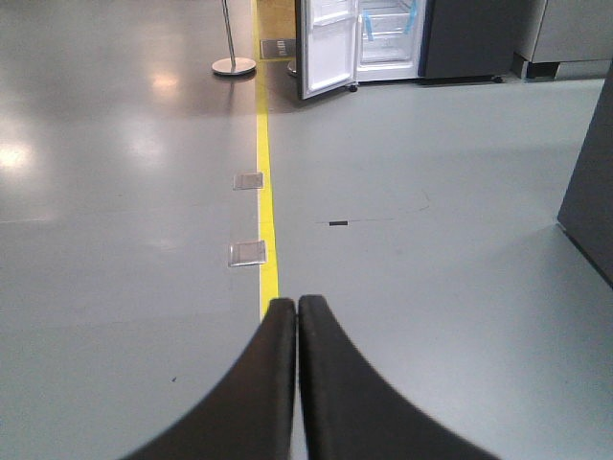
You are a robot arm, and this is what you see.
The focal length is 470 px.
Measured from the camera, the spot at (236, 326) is 137 cm away.
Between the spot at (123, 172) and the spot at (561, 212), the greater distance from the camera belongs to the spot at (123, 172).
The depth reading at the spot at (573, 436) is 110 cm.
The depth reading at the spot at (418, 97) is 273 cm.
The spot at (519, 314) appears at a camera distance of 140 cm.
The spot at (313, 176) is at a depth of 206 cm.
